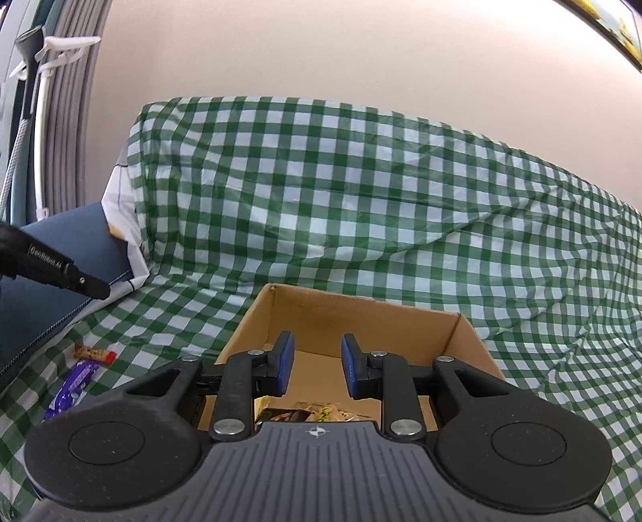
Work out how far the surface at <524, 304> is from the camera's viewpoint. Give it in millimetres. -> 553 mm or so.
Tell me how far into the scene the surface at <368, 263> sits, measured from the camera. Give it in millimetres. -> The camera is 610 mm from the surface at <368, 263>.
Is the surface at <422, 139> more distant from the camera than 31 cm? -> yes
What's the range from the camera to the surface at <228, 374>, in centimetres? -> 8.1 cm from the camera.
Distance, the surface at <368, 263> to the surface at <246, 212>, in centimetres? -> About 26.7 cm, straight-line.
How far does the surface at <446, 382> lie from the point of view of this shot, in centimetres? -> Estimated at 7.4 cm.
